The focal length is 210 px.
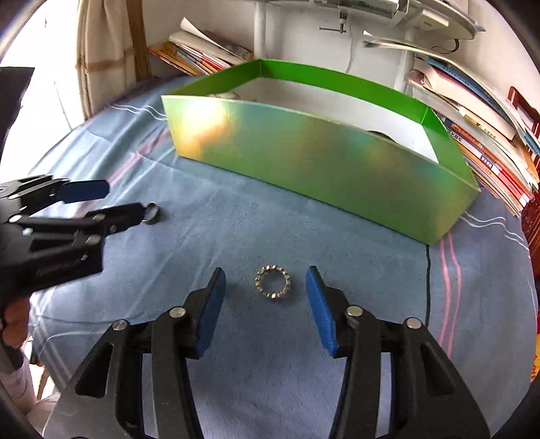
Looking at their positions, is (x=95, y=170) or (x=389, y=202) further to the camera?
(x=95, y=170)

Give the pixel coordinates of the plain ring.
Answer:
(152, 213)

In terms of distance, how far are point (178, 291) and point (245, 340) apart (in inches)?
2.11

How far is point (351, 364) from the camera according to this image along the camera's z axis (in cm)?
4.9

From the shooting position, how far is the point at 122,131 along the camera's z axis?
25.7cm

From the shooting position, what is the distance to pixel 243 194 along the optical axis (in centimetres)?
17.5

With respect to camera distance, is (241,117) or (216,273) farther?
(241,117)

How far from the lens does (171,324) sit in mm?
65

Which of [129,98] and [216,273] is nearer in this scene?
[216,273]

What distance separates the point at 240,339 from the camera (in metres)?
0.106

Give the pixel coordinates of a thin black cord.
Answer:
(427,287)

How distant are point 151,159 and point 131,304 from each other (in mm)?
166

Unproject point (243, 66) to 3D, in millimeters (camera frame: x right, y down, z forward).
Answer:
(-33, -216, 234)

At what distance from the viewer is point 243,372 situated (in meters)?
0.093

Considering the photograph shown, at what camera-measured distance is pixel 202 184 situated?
7.14 inches

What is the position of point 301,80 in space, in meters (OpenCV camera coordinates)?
(0.052, -0.212, 0.263)

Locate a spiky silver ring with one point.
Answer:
(272, 283)

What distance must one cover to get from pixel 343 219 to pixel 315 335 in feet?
0.306

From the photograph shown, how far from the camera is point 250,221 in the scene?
0.519 ft

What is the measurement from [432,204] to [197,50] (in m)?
0.536
